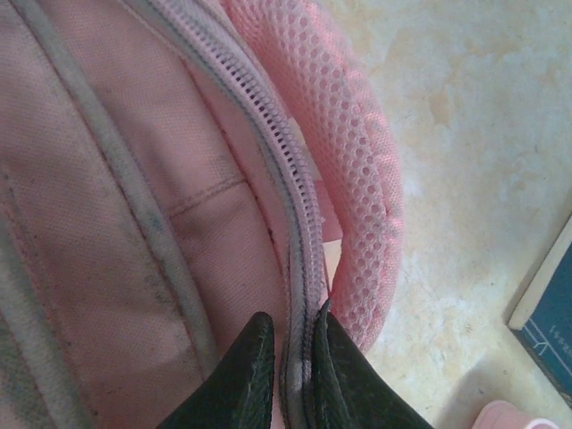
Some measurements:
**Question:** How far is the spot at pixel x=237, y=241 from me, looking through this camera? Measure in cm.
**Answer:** Maybe 10.9 cm.

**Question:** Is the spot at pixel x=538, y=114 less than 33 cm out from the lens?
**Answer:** yes

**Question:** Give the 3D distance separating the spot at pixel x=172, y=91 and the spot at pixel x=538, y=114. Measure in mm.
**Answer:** Close to 236 mm.

